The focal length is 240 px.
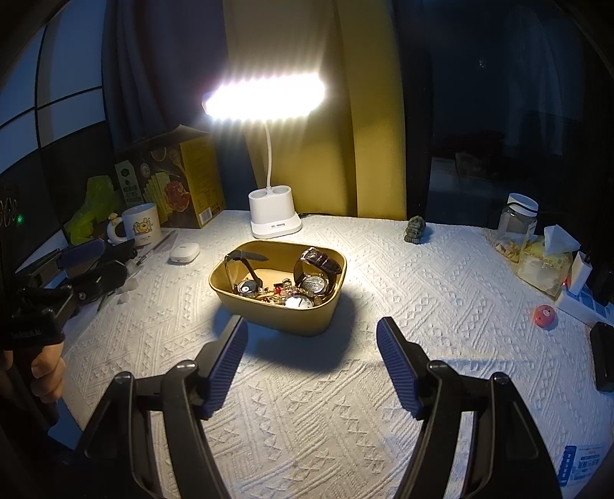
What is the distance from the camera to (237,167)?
1.808 feet

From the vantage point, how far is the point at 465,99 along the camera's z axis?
330mm

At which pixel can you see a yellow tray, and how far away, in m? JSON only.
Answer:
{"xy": [276, 319], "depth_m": 0.251}

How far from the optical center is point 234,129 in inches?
19.32

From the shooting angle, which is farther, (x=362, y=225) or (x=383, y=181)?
(x=362, y=225)

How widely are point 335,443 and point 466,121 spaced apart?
0.58 m

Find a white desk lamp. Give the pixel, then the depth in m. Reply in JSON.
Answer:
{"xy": [274, 221], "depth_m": 0.486}

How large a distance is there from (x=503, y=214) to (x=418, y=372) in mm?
421

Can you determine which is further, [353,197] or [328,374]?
[353,197]

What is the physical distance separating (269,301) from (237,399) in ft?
0.45

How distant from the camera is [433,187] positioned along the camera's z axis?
0.46 meters

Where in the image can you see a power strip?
[583,303]

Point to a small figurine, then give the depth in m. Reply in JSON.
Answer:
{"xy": [416, 230], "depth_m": 0.381}

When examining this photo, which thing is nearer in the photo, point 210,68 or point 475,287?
point 475,287

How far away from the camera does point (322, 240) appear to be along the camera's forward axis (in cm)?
43.6

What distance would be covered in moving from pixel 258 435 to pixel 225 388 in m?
0.14

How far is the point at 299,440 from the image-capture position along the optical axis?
16.2 centimetres

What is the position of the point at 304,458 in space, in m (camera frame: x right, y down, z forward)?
(-0.005, 0.174, 0.146)

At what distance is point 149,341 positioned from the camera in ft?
0.84

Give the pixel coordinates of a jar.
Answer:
(516, 227)

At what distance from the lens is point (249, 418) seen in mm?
181

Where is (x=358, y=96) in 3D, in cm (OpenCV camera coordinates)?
(8.4, -28.3, 34.0)
